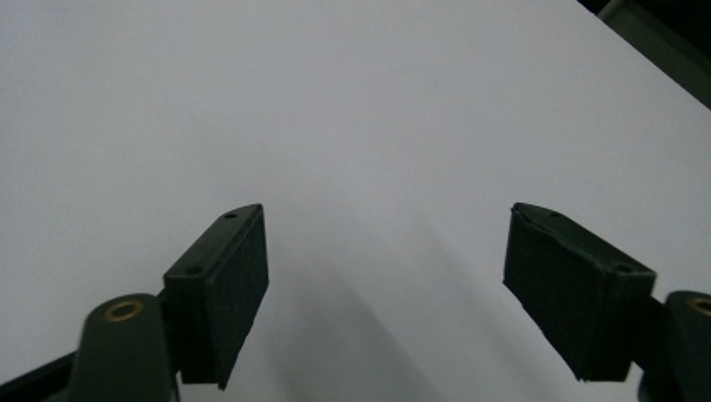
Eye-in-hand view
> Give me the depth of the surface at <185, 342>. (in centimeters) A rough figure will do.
Approximately 7 centimeters.
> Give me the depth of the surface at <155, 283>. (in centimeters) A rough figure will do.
Approximately 12 centimeters.
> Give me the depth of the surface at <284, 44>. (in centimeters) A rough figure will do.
Approximately 19 centimeters.
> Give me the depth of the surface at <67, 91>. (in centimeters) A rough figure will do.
Approximately 14 centimeters.
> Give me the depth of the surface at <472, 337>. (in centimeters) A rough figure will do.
Approximately 14 centimeters.
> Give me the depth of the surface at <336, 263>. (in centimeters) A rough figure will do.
Approximately 14 centimeters.
